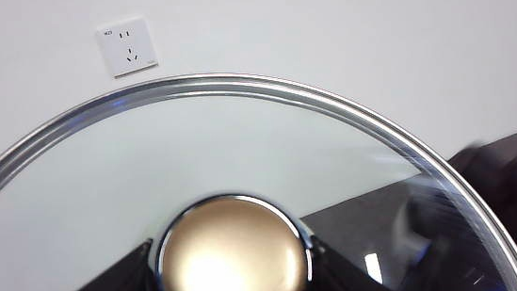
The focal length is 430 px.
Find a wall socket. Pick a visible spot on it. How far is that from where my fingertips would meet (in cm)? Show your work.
Where the fingertips would meet: at (231, 250), depth: about 13.3 cm
Wall socket: at (127, 47), depth: about 69.2 cm
Forward = object depth - fingertip depth = 69.2 - 13.3 = 55.9 cm
Right of the fingertips: about -16.8 cm
Down from the fingertips: about -21.6 cm
Total distance = sqrt(forward^2 + right^2 + down^2) = sqrt(55.9^2 + (-16.8)^2 + (-21.6)^2) = 62.2 cm
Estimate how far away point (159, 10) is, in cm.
72.4
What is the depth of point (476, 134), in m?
1.139
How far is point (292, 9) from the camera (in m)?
0.844
